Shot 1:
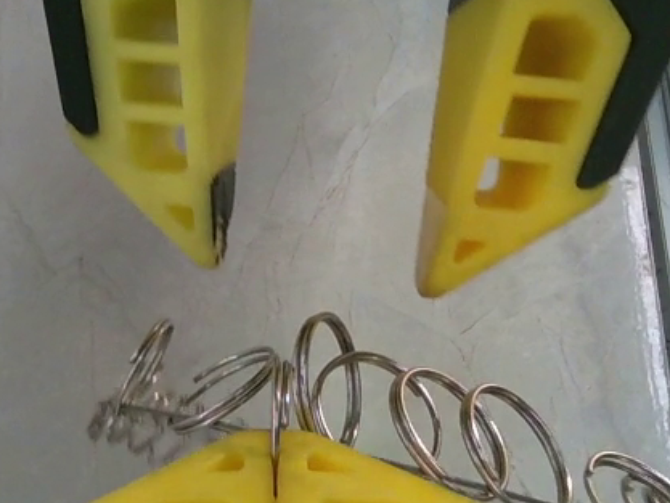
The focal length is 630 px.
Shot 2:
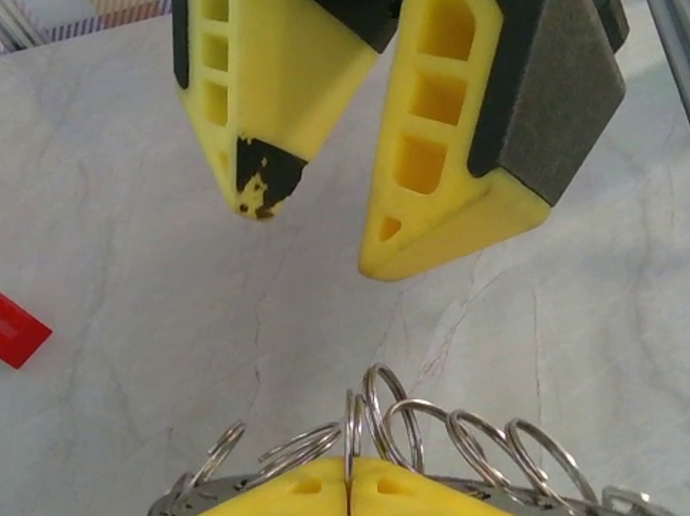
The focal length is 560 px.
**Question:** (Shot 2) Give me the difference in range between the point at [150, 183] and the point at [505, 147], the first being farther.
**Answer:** Roughly 35 cm

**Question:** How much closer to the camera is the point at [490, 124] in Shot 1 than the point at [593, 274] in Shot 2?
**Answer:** 17 cm

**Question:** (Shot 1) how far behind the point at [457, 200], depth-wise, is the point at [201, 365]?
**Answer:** Roughly 19 cm

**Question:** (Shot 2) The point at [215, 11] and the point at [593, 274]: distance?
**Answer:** Roughly 22 cm

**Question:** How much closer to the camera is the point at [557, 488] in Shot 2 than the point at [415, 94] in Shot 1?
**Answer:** 11 cm

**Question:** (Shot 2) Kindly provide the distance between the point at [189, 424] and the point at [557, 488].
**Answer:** Roughly 18 cm

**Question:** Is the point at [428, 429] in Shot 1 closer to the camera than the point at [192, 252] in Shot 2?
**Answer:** Yes

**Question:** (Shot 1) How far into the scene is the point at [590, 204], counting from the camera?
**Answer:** Roughly 11 cm

